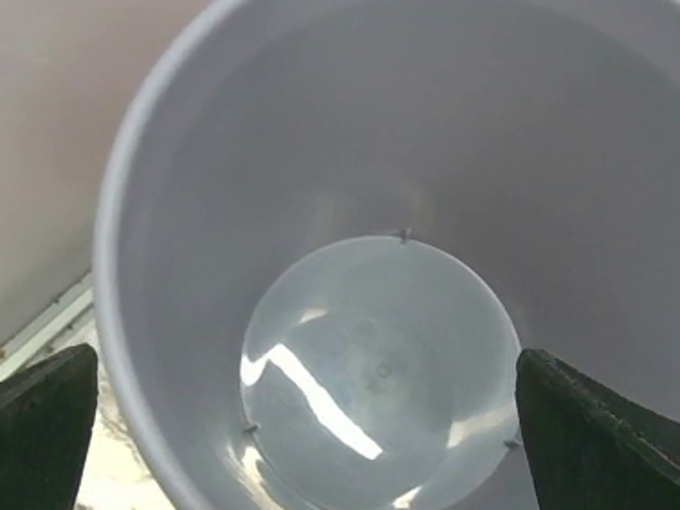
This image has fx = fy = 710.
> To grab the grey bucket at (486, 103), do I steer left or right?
Right for the grey bucket at (486, 103).
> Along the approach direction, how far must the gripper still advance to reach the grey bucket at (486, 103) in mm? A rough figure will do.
About 199 millimetres.
